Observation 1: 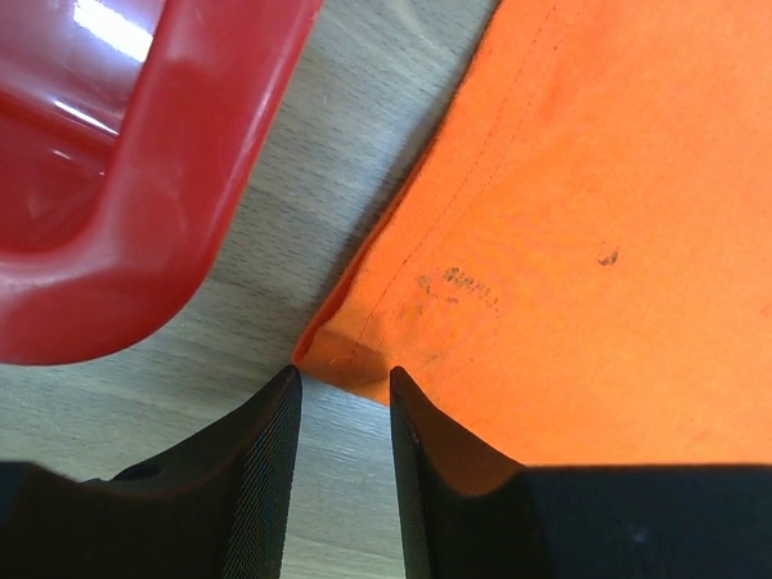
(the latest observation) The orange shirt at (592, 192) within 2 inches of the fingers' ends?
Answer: No
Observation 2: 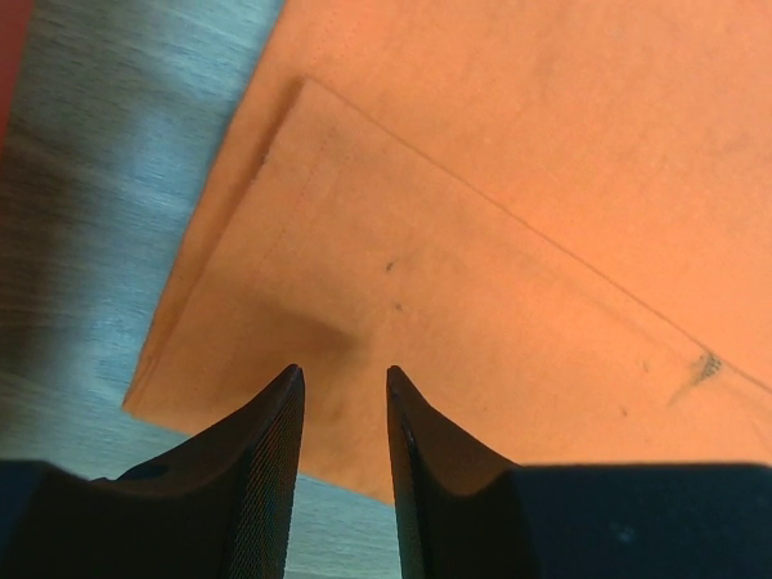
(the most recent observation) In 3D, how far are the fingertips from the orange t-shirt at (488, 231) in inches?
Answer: 2.7
